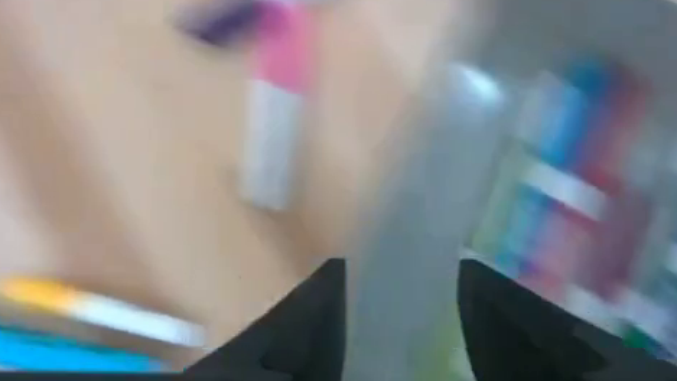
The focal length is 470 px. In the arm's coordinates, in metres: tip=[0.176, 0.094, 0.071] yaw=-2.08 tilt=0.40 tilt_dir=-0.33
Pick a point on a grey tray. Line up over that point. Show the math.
Grey tray: at (615, 207)
Spot straight below the gripper: (399, 244)
Error right in the image ≈ 0.089 m
Error up in the image ≈ 0.015 m
Image right, in the arm's axes = (cos(yaw), sin(yaw)) = (cos(-2.08), sin(-2.08)) = (-0.487, -0.873)
Image up, in the arm's axes = (-sin(yaw), cos(yaw)) = (0.873, -0.487)
Move = error right × image right + error up × image up = 0.089 × (-0.487, -0.873) + 0.015 × (0.873, -0.487) = (-0.030, -0.085) m
New position = tip + move = (0.176, 0.094) + (-0.030, -0.085) = (0.146, 0.009) m
Length of the move = √((-0.030)² + (-0.085)²) = 0.090 m
Lined up to begin with (within 0.02 m)? 0.090 ≥ 0.02, so no
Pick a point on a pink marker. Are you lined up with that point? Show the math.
Pink marker: at (272, 104)
Spot straight below the gripper: (399, 244)
Error right in the image ≈ -0.056 m
Error up in the image ≈ 0.061 m
Image right, in the arm's axes = (cos(yaw), sin(yaw)) = (cos(-2.08), sin(-2.08)) = (-0.487, -0.873)
Image up, in the arm's axes = (-sin(yaw), cos(yaw)) = (0.873, -0.487)
Move = error right × image right + error up × image up = -0.056 × (-0.487, -0.873) + 0.061 × (0.873, -0.487) = (0.081, 0.019) m
New position = tip + move = (0.176, 0.094) + (0.081, 0.019) = (0.257, 0.113) m
Length of the move = √(0.081² + 0.019²) = 0.083 m
Lined up (within 0.02 m)? 0.083 ≥ 0.02, so no
